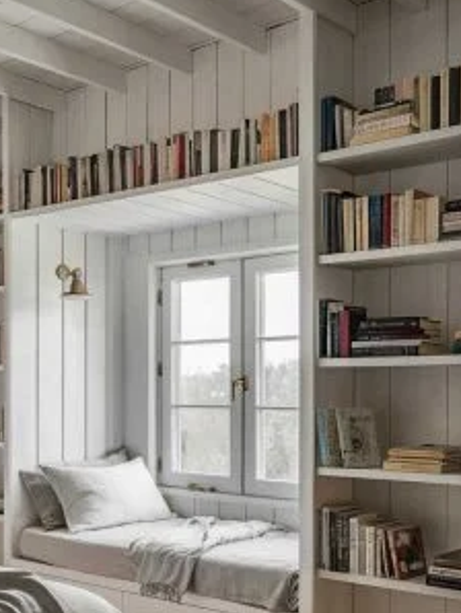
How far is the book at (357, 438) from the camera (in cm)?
343.2
